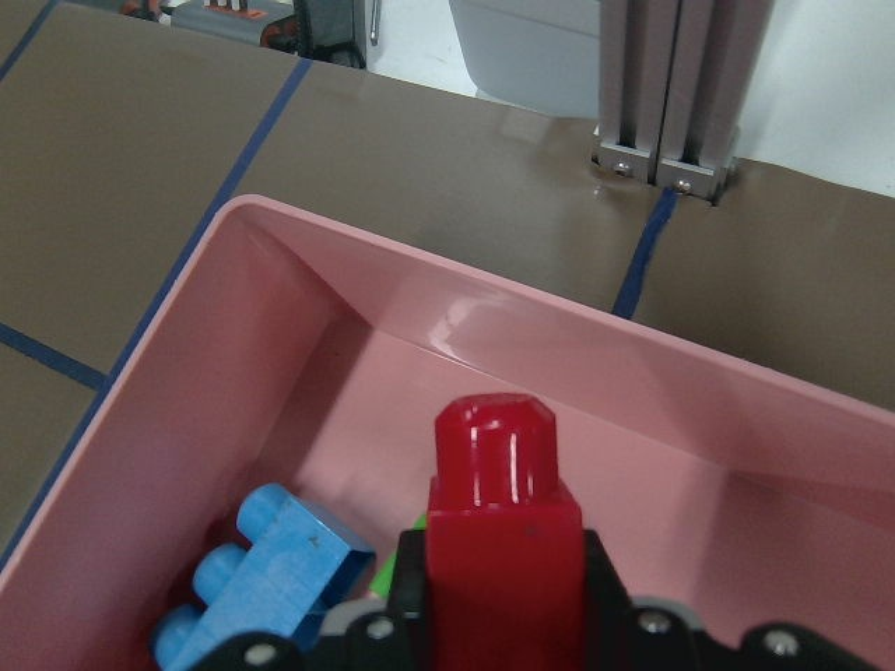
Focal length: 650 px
Relative to the end effector, the blue block falls on the left.
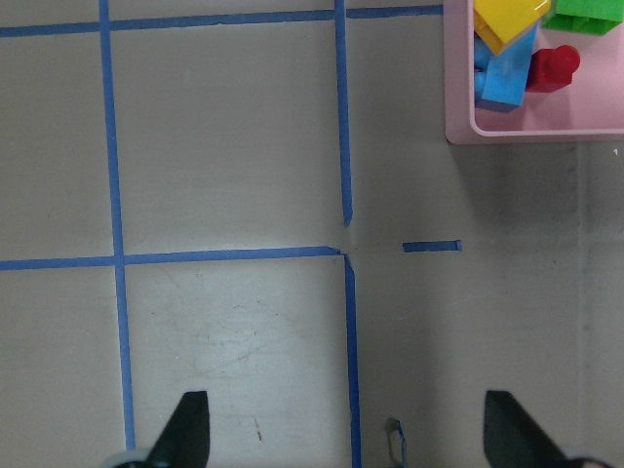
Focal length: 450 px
Relative to the end effector, the blue block falls on the right.
